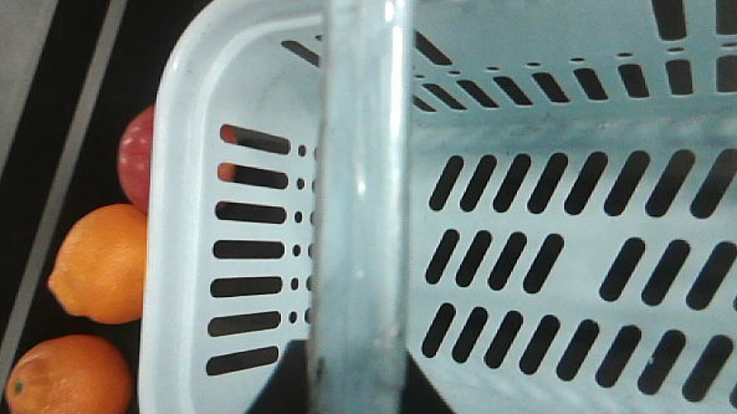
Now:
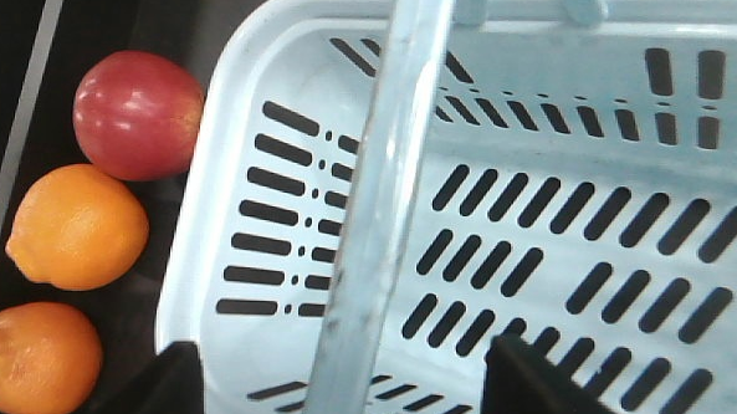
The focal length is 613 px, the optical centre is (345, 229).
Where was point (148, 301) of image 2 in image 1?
hidden
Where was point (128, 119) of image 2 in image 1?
hidden
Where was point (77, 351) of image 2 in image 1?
[110, 382]
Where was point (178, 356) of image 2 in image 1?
on the gripper
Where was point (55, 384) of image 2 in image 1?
out of view
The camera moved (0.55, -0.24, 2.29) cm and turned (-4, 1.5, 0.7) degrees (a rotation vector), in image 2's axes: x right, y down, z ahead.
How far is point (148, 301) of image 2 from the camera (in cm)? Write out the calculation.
In image 1: hidden, so can't triangulate
Depth ≈ 50.3 cm
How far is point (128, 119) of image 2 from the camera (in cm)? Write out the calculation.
In image 1: hidden, so can't triangulate
Depth ≈ 42.5 cm
